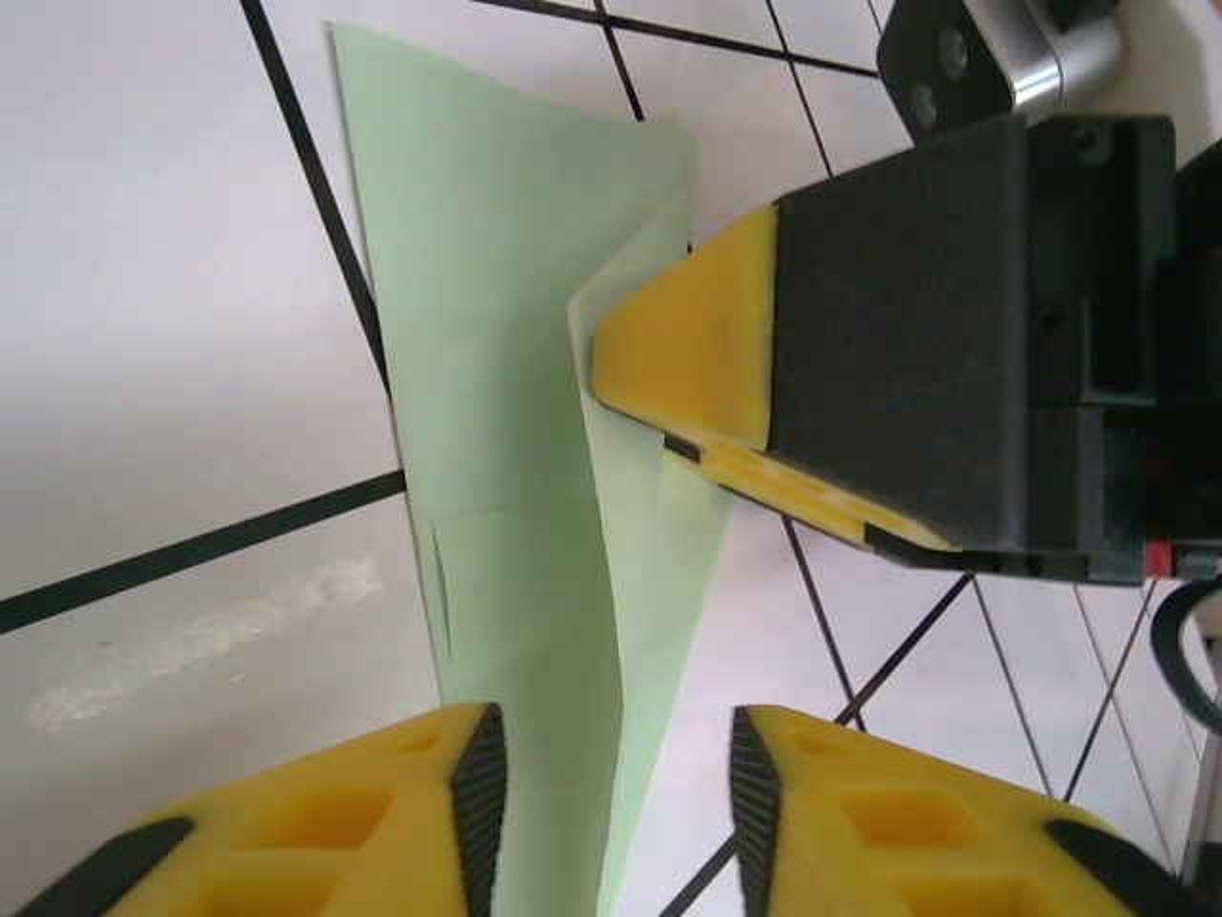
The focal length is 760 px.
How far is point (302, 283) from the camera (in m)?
0.128
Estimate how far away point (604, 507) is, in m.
0.164
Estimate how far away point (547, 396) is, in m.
0.160
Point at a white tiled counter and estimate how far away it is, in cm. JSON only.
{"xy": [172, 289], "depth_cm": 11.4}
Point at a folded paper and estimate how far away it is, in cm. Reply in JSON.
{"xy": [506, 383], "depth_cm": 15.4}
